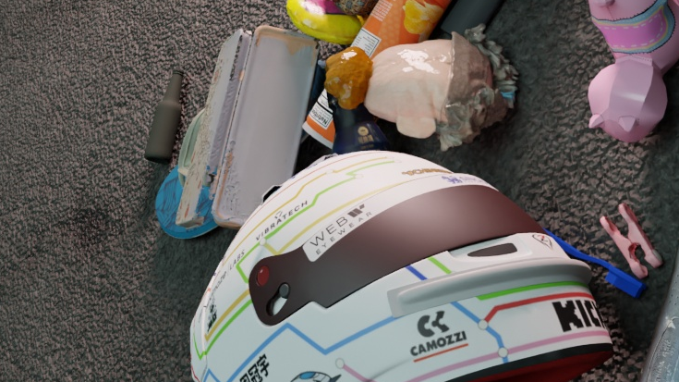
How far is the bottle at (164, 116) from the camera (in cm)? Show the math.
Edges: (179, 70), (155, 162)
Real span ≈ 12.1 cm
Span in the image = √((179 - 155)² + (162 - 70)²) = 95 px
Focal length ≈ 850 px
Distance from the camera = focal length · real span / span in the image = 850 · 12.1 / 95 = 108.3 cm
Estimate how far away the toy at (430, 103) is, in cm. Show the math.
Edges: (303, 127), (517, 73)
Real span ≈ 19.9 cm
Span in the image = √((517 - 303)² + (127 - 73)²) = 221 px
Distance from the camera = focal length · real span / span in the image = 850 · 19.9 / 221 = 76.5 cm
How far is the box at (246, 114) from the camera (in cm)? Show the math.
Edges: (276, 27), (224, 227)
Real span ≈ 22.0 cm
Span in the image = √((276 - 224)² + (227 - 27)²) = 207 px
Distance from the camera = focal length · real span / span in the image = 850 · 22.0 / 207 = 90.3 cm
